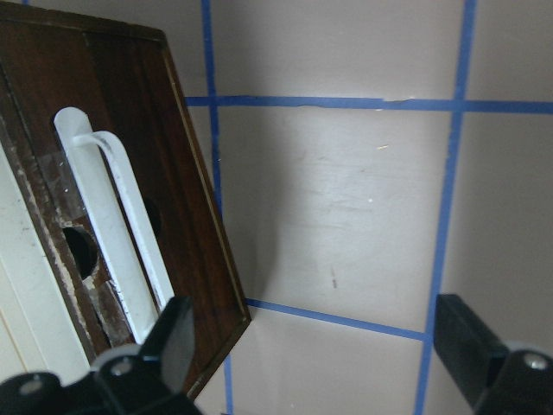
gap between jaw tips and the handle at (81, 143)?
About 22 centimeters
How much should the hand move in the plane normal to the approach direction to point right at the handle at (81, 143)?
Left 16 centimeters, up 6 centimeters
